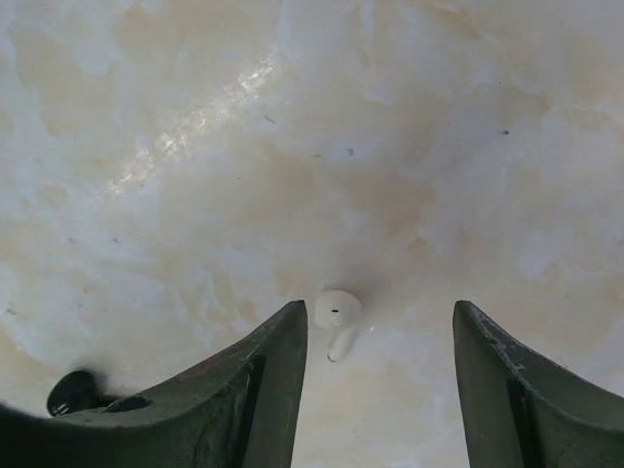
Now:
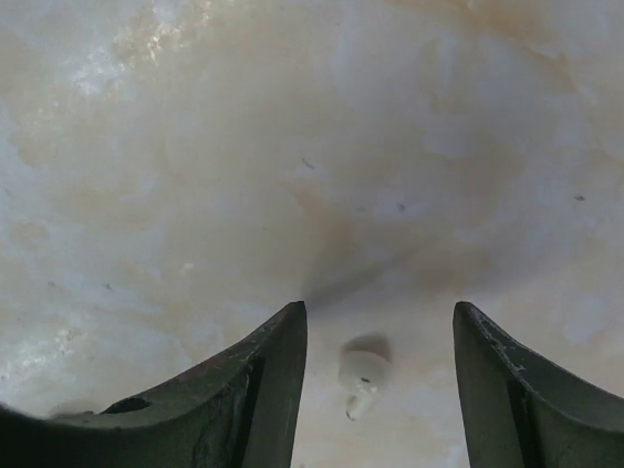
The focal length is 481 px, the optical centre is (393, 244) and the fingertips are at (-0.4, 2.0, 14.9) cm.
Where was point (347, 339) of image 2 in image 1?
[321, 279]
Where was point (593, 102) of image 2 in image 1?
[498, 45]
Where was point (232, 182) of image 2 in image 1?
[211, 139]
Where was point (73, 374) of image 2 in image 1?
[88, 325]
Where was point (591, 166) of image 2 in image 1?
[509, 102]
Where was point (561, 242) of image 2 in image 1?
[498, 175]
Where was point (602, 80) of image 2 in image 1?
[501, 26]
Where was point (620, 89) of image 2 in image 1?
[519, 32]
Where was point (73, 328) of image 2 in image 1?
[88, 280]
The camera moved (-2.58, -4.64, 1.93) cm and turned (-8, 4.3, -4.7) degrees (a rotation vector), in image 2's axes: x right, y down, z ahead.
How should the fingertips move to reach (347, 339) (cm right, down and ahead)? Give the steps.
Same point in image 1: (321, 279)
Lens distortion: small
Without the rotation = (321, 279) rotated by (8, -4.3, 4.7) degrees = (284, 204)
Parallax in y = 204 - 339 = -135 px
Pixels from centre = 204 - 244 = -40 px
Depth = (focal length * move down - pixels from centre * move ahead) / parallax = (481 * (-4.64) - (-40) * 1.93) / (-135) = (-2231.84 - (-77.2)) / (-135) = -2154.64 / (-135) = 16.0 cm
Right of the camera = (x - centre x) * depth / focal length = (347 - 393) * 16.0 / 481 = -1.5 cm
Down from the camera = (y - centre y) * depth / focal length = (339 - 244) * 16.0 / 481 = 3.2 cm
Offset = (right, down, depth) - fingertips = (-1.5, 3.2, 16.0) - (-0.4, 2.0, 14.9) = (-1.1, 1.2, 1.1) cm
Between the fingers? maybe
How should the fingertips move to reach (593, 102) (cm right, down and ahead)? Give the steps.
Same point in image 1: (498, 45)
Lens distortion: small
Without the rotation = (498, 45) rotated by (8, -4.3, 4.7) degrees = (486, -27)
Parallax in y = -27 - 102 = -129 px
Pixels from centre = -27 - 244 = -271 px
Depth = (focal length * move down - pixels from centre * move ahead) / parallax = (481 * (-4.64) - (-271) * 1.93) / (-129) = (-2231.84 - (-523.03)) / (-129) = -1708.81 / (-129) = 13.2 cm
Right of the camera = (x - centre x) * depth / focal length = (593 - 393) * 13.2 / 481 = 5.5 cm
Down from the camera = (y - centre y) * depth / focal length = (102 - 244) * 13.2 / 481 = -3.9 cm
Offset = (right, down, depth) - fingertips = (5.5, -3.9, 13.2) - (-0.4, 2.0, 14.9) = (5.9, -5.9, -1.7) cm
Between the fingers? no
